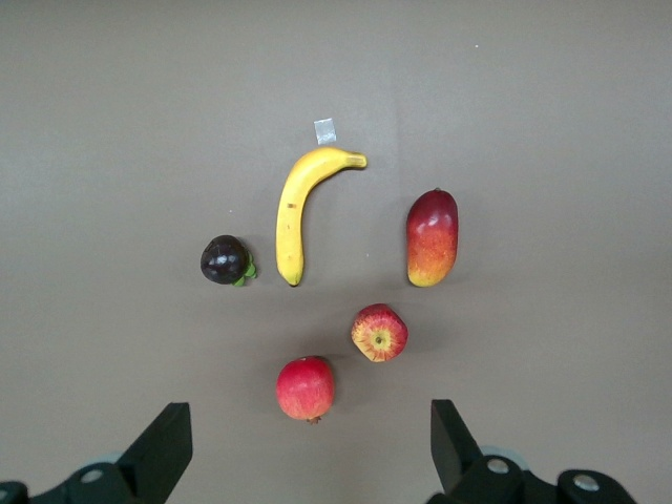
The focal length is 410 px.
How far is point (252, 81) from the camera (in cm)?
51.7
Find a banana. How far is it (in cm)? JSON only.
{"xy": [322, 162], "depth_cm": 50.1}
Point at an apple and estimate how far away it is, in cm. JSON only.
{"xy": [379, 331], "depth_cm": 50.1}
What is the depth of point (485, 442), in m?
0.58
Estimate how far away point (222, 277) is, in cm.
50.6
